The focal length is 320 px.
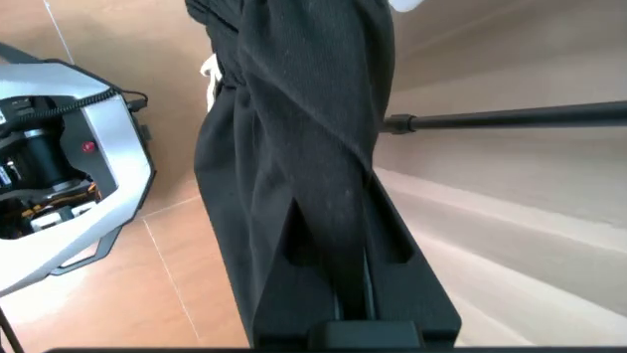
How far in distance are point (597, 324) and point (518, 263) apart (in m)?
0.139

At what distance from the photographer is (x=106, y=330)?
1.167 meters

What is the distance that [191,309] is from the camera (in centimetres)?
125.1

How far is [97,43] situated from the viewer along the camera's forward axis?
103.2 centimetres

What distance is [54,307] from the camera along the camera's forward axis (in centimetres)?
109.9

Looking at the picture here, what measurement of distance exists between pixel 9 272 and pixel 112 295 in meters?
0.411

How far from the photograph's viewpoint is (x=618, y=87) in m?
0.358

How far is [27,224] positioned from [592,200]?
1.242 m

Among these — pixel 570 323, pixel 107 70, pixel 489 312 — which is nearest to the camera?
pixel 570 323

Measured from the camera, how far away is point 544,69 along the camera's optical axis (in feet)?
1.387

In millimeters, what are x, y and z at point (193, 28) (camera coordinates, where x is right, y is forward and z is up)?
(-428, 1130, 528)

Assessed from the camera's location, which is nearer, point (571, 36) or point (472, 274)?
point (571, 36)

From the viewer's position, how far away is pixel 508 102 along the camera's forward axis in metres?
0.504

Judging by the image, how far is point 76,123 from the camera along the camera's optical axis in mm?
818

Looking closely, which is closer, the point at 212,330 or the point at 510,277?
the point at 510,277

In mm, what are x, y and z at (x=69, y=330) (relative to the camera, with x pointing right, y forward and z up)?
(-879, 1126, -554)

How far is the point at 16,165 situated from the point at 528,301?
1218 mm

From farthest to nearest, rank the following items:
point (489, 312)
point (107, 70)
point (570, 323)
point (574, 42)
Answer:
1. point (107, 70)
2. point (489, 312)
3. point (570, 323)
4. point (574, 42)

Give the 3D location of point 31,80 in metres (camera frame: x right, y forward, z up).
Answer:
(-0.694, 0.769, 0.238)

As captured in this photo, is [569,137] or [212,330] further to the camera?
[212,330]

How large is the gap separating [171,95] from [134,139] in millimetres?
320

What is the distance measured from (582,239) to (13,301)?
1.570m

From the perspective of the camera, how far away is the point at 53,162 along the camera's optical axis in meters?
0.835
